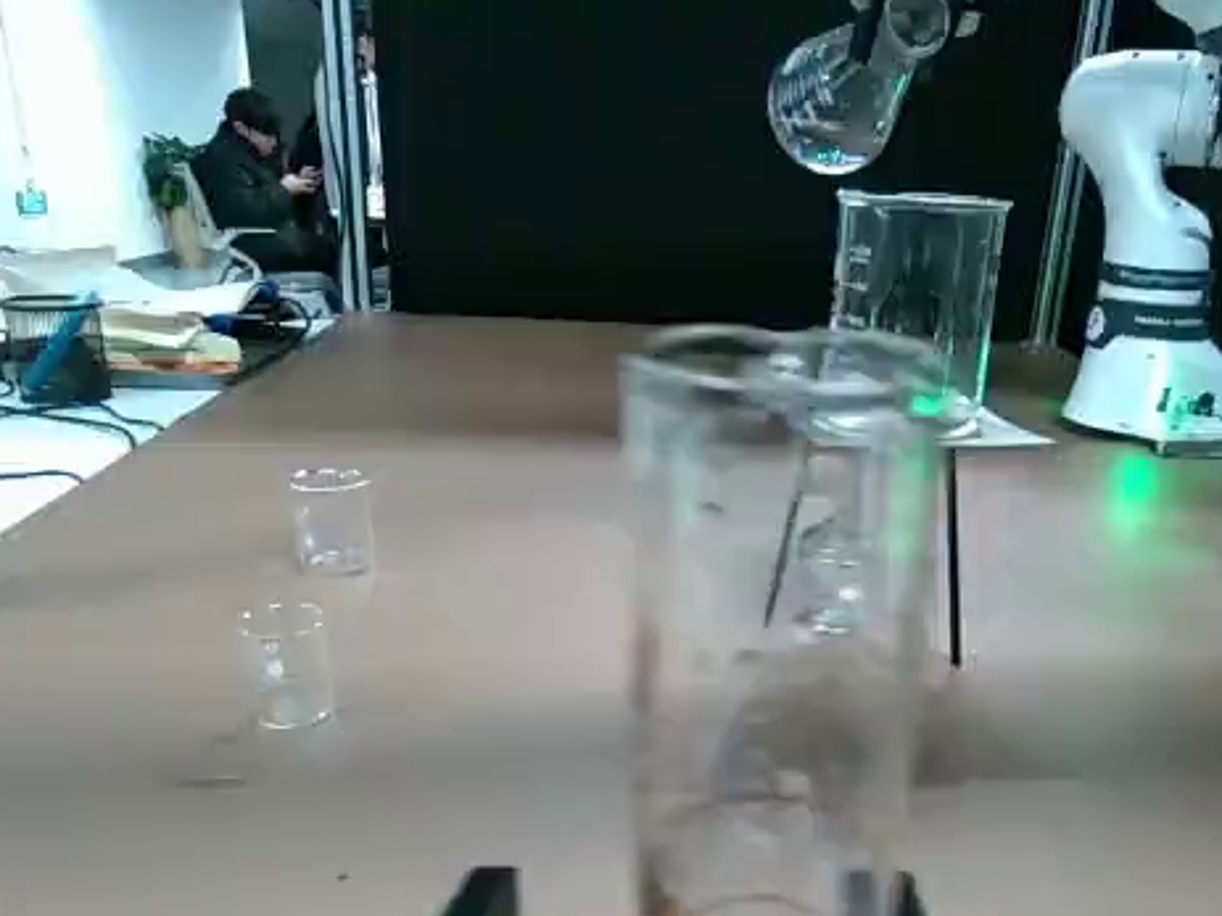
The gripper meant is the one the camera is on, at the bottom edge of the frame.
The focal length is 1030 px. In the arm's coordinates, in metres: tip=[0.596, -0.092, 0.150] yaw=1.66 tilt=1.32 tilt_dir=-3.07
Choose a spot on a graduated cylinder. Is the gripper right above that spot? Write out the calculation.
Graduated cylinder: at (771, 616)
Where the gripper would land: (694, 911)
Gap right in the picture ≈ 0.010 m
Gap up in the picture ≈ -0.017 m (measured parallel to the ground, though from here the point appears above the landing spot)
Picture right, in the arm's axes = (cos(yaw), sin(yaw)) = (cos(1.66), sin(1.66)) = (-0.089, 0.996)
Picture up, in the arm's axes = (-sin(yaw), cos(yaw)) = (-0.996, -0.089)
Move = gap right · picture right + gap up · picture up = 0.010 · (-0.089, 0.996) + (-0.017) · (-0.996, -0.089) = (0.016, 0.011) m
New position = tip + move = (0.596, -0.092) + (0.016, 0.011) = (0.612, -0.081) m
Distance to move = √(0.016² + 0.011²) = 0.019 m
Lined up (within 0.02 m)? 0.019 < 0.02, so yes
